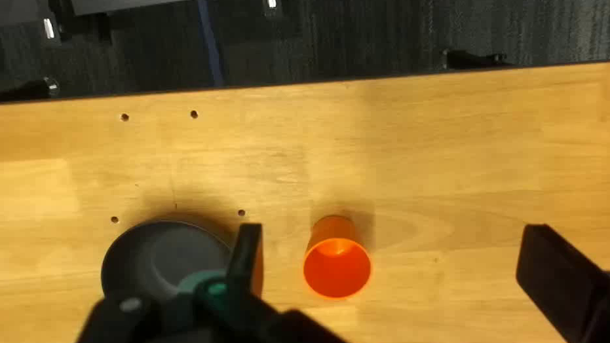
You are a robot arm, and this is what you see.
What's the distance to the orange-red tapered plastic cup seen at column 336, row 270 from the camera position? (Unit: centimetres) 60.0 cm
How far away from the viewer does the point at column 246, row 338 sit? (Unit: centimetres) 9.2 cm
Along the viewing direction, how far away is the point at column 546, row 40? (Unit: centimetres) 139.3 cm
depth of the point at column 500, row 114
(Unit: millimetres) 553 mm
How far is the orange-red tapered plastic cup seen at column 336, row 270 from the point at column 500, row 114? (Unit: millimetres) 268 mm
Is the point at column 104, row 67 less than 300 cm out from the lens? yes
